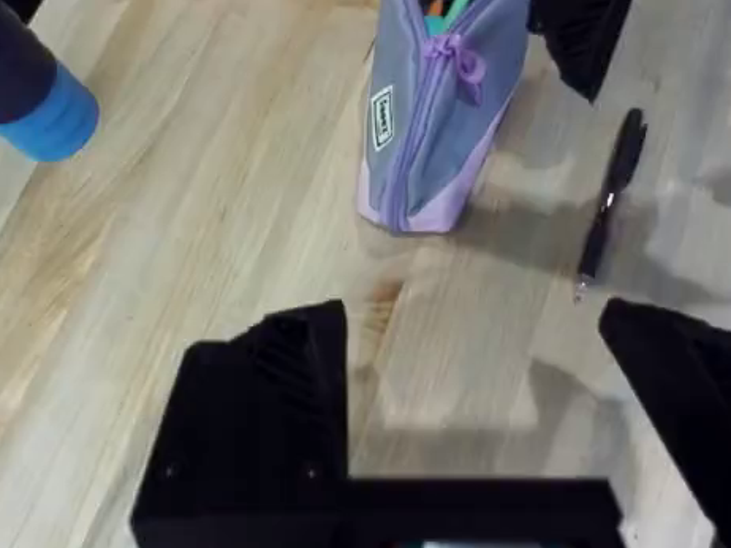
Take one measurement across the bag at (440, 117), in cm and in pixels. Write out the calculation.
Real size ≈ 12.8 cm
Edge pixels: (426, 232), (453, 23)
Size in the image = √((453 - 426)² + (232 - 23)²) = 211 px
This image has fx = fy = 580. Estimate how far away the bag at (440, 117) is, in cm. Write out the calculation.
Depth = focal length × real size / size in the image = 580 × 12.8 / 211 = 35.2 cm
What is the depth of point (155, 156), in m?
0.460
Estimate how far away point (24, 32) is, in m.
0.404
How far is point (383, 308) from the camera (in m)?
0.391
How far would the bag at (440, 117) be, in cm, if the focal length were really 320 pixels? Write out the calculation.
Depth = focal length × real size / size in the image = 320 × 12.8 / 211 = 19.4 cm
